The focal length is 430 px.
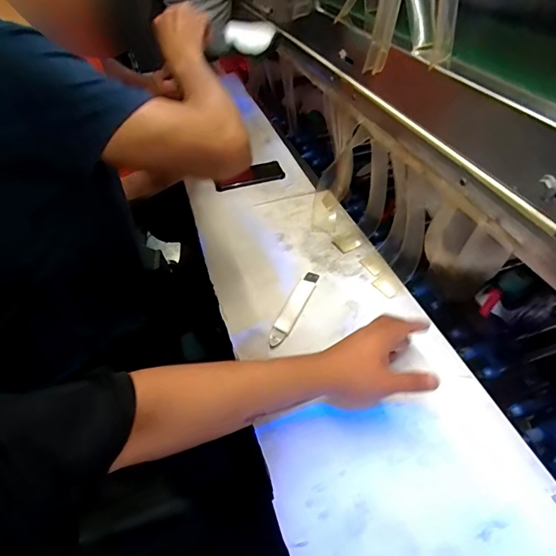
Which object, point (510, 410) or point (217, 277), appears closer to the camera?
point (510, 410)

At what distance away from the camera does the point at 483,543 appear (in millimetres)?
422

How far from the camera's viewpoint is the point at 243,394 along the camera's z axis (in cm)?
45.6

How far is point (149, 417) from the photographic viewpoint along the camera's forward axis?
0.417m

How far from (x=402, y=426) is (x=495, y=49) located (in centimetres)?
112.8

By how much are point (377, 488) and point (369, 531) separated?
1.76 inches

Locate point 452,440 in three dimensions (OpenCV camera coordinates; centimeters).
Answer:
(20.6, 19.2, 50.4)

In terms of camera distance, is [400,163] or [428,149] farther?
[400,163]

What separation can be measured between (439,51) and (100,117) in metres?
0.416

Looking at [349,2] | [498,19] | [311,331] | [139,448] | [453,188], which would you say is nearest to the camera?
[139,448]

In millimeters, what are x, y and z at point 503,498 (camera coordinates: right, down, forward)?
(239, 234, 451)

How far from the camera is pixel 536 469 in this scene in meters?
0.473

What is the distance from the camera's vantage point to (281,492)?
474 mm

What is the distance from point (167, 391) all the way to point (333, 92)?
24.85 inches

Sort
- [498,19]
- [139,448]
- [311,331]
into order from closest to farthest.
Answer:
[139,448]
[311,331]
[498,19]

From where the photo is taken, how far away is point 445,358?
0.583m

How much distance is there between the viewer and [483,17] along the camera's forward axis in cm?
113.4

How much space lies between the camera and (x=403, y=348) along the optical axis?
0.593 meters

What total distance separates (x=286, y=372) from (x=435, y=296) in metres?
0.372

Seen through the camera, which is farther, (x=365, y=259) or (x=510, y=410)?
(x=365, y=259)

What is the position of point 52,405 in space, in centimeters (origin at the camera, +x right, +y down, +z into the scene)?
(-17.8, 10.1, 33.7)

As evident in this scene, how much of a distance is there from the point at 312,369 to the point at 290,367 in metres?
0.023

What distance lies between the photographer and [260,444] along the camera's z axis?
51.6 cm
